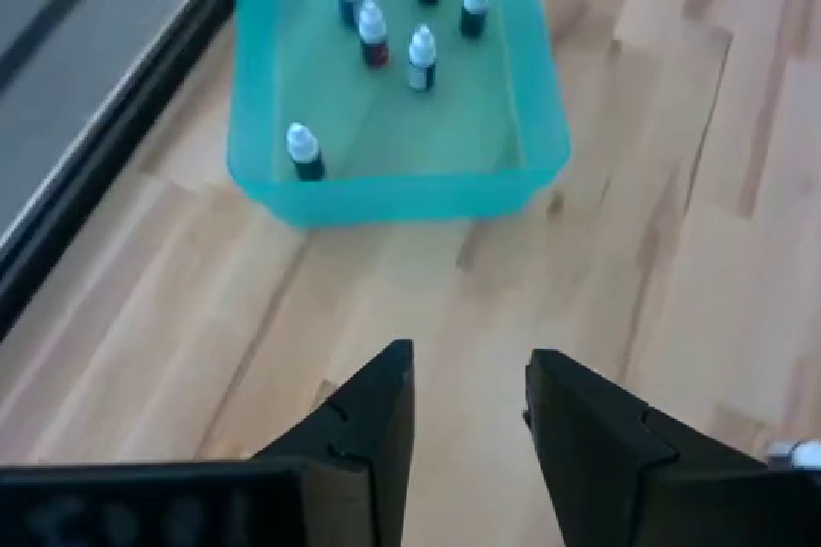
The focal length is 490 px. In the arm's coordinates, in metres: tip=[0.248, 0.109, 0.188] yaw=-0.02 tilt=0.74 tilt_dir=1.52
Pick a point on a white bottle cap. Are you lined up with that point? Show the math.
White bottle cap: at (371, 25)
Going straight down, the gripper lands at: (442, 436)
Gap right in the picture ~ -0.046 m
Gap up in the picture ~ 0.254 m
Picture right, in the arm's axes = (cos(yaw), sin(yaw)) = (cos(-0.02), sin(-0.02)) = (1.000, -0.020)
Picture up, in the arm's axes = (-sin(yaw), cos(yaw)) = (0.020, 1.000)
Move = gap right * picture right + gap up * picture up = -0.046 * (1.000, -0.020) + 0.254 * (0.020, 1.000) = (-0.041, 0.255) m
New position = tip + move = (0.248, 0.109) + (-0.041, 0.255) = (0.207, 0.364) m
Length of the move = sqrt((-0.041)**2 + 0.255**2) = 0.258 m
Lined up (within 0.02 m)? 0.258 >= 0.02, so no
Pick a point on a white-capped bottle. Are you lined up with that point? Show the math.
White-capped bottle: at (421, 50)
Going straight down, the gripper lands at: (442, 436)
Gap right in the picture ~ -0.014 m
Gap up in the picture ~ 0.234 m
Picture right, in the arm's axes = (cos(yaw), sin(yaw)) = (cos(-0.02), sin(-0.02)) = (1.000, -0.020)
Picture up, in the arm's axes = (-sin(yaw), cos(yaw)) = (0.020, 1.000)
Move = gap right * picture right + gap up * picture up = -0.014 * (1.000, -0.020) + 0.234 * (0.020, 1.000) = (-0.009, 0.234) m
New position = tip + move = (0.248, 0.109) + (-0.009, 0.234) = (0.239, 0.343) m
Length of the move = sqrt((-0.009)**2 + 0.234**2) = 0.234 m
Lined up (within 0.02 m)? 0.234 >= 0.02, so no
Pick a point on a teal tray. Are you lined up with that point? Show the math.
Teal tray: at (449, 152)
Going straight down, the gripper lands at: (442, 436)
Gap right in the picture ~ 0.006 m
Gap up in the picture ~ 0.185 m
Picture right, in the arm's axes = (cos(yaw), sin(yaw)) = (cos(-0.02), sin(-0.02)) = (1.000, -0.020)
Picture up, in the arm's axes = (-sin(yaw), cos(yaw)) = (0.020, 1.000)
Move = gap right * picture right + gap up * picture up = 0.006 * (1.000, -0.020) + 0.185 * (0.020, 1.000) = (0.010, 0.185) m
New position = tip + move = (0.248, 0.109) + (0.010, 0.185) = (0.258, 0.294) m
Length of the move = sqrt(0.010**2 + 0.185**2) = 0.185 m
Lined up (within 0.02 m)? 0.185 >= 0.02, so no
